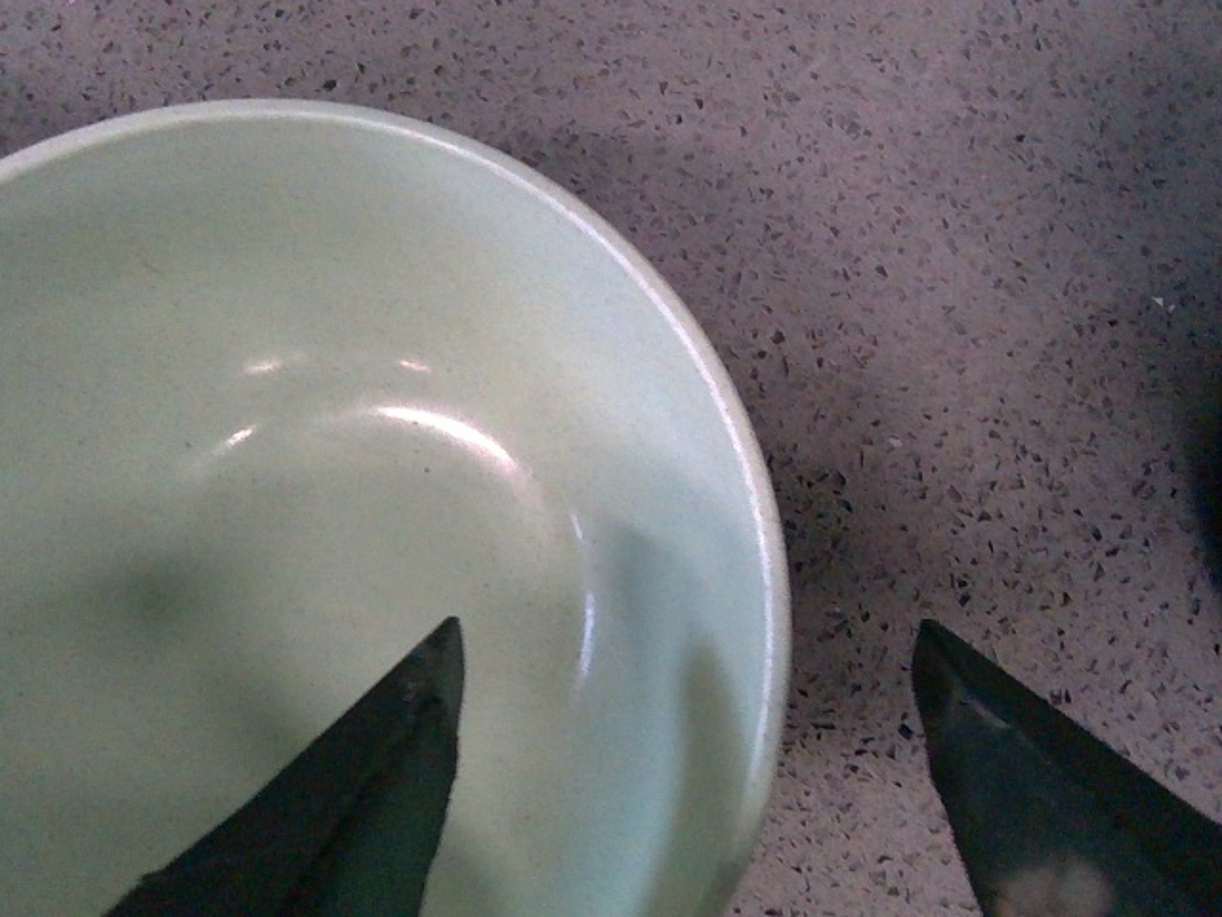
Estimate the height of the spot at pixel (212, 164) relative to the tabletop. 2.1 inches.
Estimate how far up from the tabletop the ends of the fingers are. 1.5 inches.
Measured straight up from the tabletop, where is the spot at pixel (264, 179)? 2.0 inches.
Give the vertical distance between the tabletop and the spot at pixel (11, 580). 0.9 inches.
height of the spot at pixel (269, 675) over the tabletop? 0.0 inches.
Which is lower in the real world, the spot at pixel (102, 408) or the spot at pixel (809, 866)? The spot at pixel (809, 866).
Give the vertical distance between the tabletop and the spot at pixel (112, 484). 0.7 inches.
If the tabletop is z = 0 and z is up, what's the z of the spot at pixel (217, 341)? 1.0 inches.
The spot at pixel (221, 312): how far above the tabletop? 1.2 inches.
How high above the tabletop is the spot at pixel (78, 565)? 0.6 inches.
